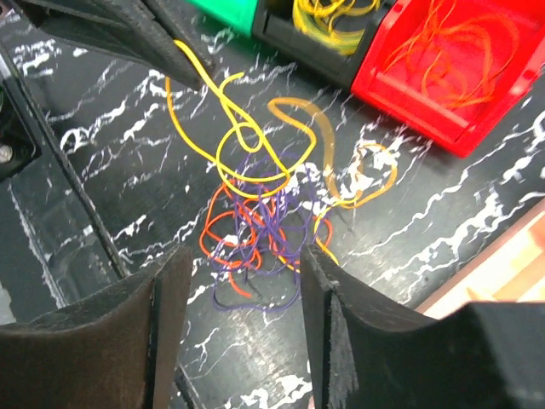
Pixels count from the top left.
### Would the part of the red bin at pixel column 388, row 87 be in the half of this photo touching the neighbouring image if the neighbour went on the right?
Yes.

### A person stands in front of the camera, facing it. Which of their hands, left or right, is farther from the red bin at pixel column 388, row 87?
Right.

